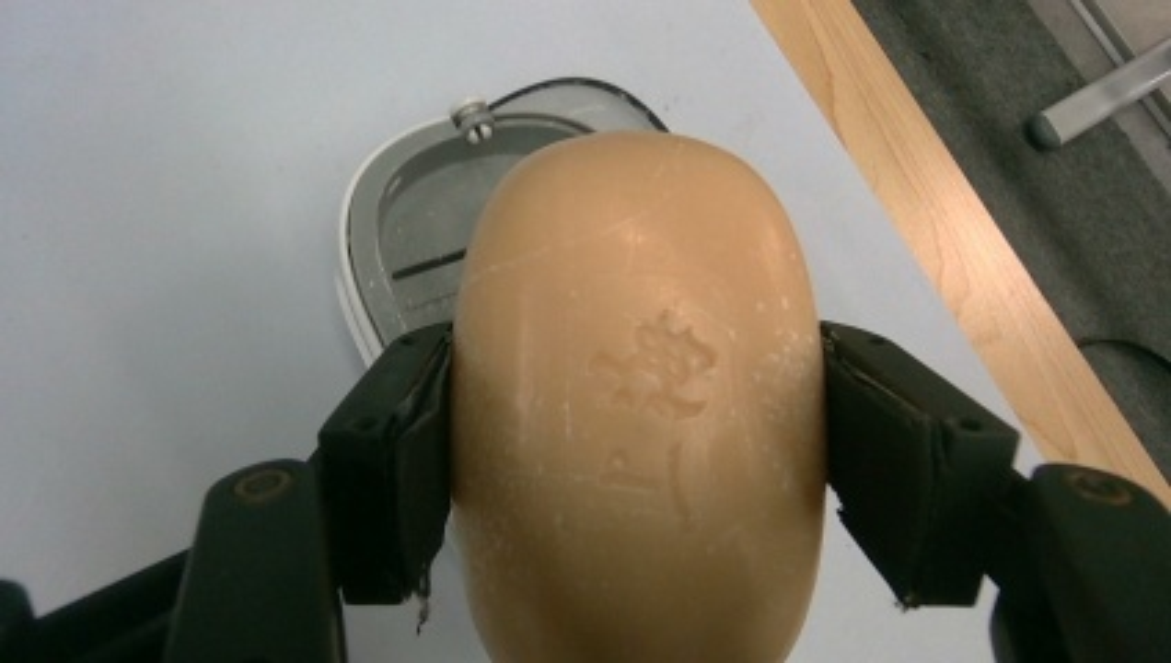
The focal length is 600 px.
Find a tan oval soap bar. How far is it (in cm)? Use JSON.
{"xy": [639, 410], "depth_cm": 7.5}
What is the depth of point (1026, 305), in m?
0.246
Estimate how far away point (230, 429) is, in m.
0.167
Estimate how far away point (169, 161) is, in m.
0.177
